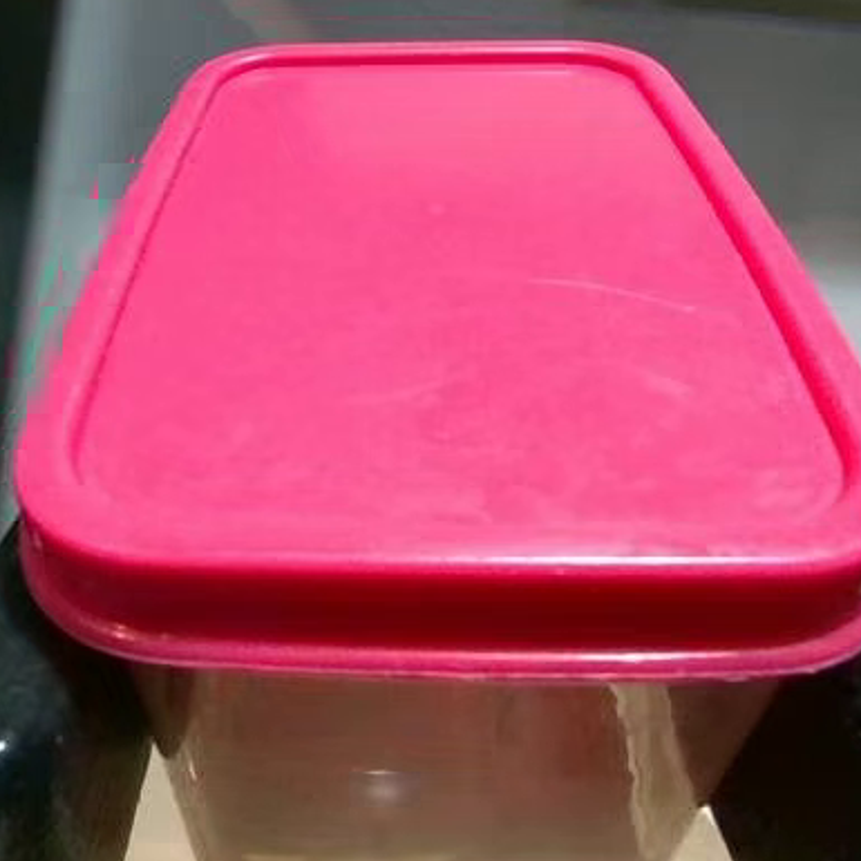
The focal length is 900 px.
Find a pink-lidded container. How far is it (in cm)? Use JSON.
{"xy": [461, 452], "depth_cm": 6.1}
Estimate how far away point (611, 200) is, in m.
0.083
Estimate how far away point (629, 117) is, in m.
0.095
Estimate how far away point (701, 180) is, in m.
0.085
